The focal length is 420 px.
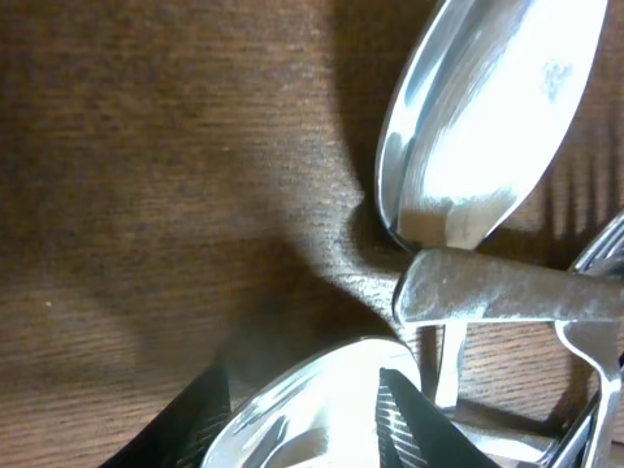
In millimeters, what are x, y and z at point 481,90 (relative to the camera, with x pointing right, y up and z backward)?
(30, 26, -76)

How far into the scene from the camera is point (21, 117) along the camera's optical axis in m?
0.065

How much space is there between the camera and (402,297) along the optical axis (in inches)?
3.37

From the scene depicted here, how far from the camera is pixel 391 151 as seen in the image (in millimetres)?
79

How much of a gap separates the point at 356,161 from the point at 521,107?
0.032 metres

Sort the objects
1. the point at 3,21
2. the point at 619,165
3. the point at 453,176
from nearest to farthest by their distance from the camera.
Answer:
the point at 3,21 → the point at 453,176 → the point at 619,165

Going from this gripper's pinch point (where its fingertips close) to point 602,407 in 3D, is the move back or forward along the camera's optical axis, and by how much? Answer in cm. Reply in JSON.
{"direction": "forward", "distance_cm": 5.1}

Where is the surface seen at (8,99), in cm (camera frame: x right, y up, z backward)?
(-4.7, 2.1, -6.4)

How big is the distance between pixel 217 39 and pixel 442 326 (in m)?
0.085

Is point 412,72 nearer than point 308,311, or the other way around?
point 412,72

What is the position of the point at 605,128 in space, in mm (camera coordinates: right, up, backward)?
(70, 25, -103)

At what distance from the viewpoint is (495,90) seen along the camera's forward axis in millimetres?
77

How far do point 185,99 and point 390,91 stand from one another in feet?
0.128

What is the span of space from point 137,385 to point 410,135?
7.7cm

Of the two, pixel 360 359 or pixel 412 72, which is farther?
pixel 360 359

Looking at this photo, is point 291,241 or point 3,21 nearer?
point 3,21

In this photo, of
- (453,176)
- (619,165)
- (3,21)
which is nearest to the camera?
(3,21)

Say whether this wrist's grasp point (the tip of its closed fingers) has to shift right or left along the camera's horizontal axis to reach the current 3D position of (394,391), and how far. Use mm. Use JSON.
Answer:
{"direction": "right", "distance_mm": 19}

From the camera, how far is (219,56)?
7.1cm

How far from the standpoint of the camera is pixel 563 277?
4.14 inches

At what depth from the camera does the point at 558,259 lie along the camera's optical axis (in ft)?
0.377

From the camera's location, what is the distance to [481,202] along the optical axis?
0.089 m

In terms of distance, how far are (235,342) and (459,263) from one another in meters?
0.052

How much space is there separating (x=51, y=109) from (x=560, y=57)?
0.088 metres

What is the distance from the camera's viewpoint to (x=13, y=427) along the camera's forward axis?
0.085 metres

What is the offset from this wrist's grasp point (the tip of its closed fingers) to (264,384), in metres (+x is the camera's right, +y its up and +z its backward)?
(-0.008, -0.002, -0.006)

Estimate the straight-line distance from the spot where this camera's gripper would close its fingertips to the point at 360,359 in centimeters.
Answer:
1.7
